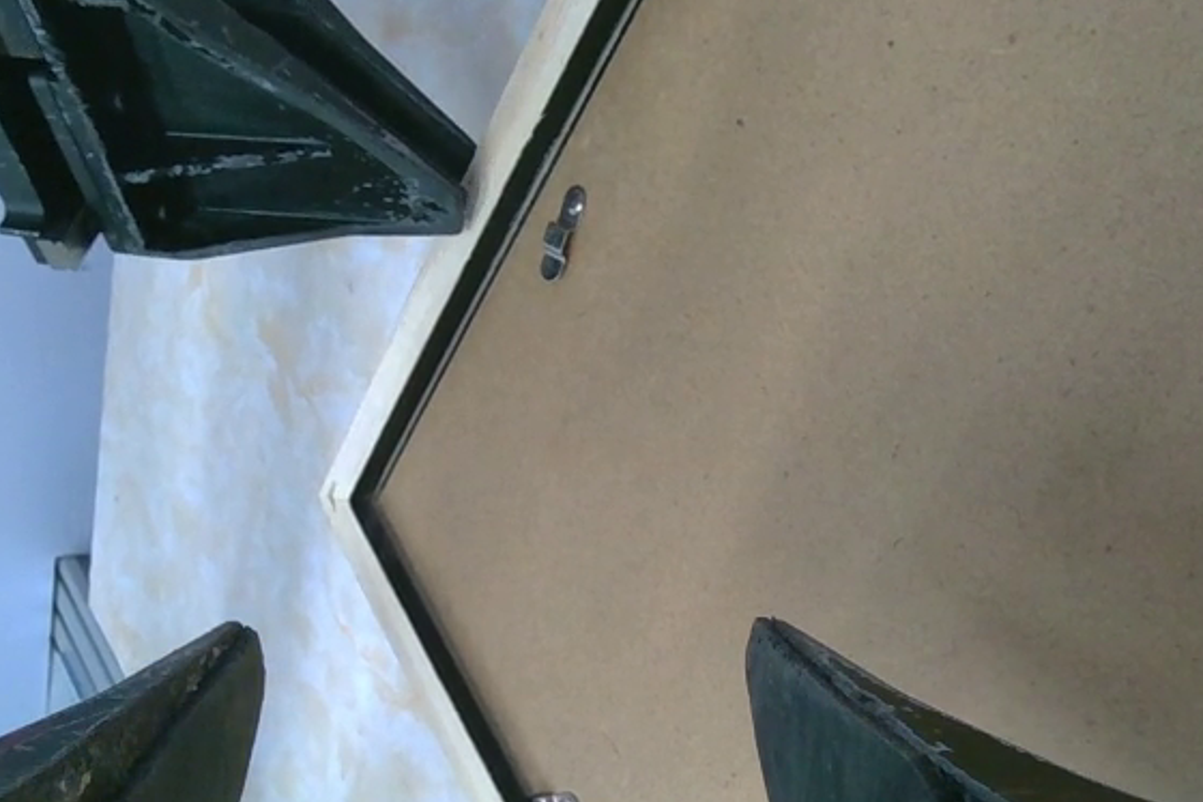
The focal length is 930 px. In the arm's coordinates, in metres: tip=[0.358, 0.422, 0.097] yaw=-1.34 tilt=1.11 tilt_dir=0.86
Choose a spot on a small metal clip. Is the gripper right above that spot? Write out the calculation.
Small metal clip: at (563, 226)
Where the gripper would land: (753, 601)
Gap right in the image ≈ -0.057 m
Gap up in the image ≈ 0.086 m
Image right, in the arm's axes = (cos(yaw), sin(yaw)) = (cos(-1.34), sin(-1.34)) = (0.229, -0.973)
Image up, in the arm's axes = (-sin(yaw), cos(yaw)) = (0.973, 0.229)
Move = gap right × image right + gap up × image up = -0.057 × (0.229, -0.973) + 0.086 × (0.973, 0.229) = (0.071, 0.075) m
Goal = tip + move = (0.358, 0.422) + (0.071, 0.075) = (0.429, 0.497) m
Length of the move = √(0.071² + 0.075²) = 0.103 m
Lined up (within 0.02 m)? 0.103 ≥ 0.02, so no
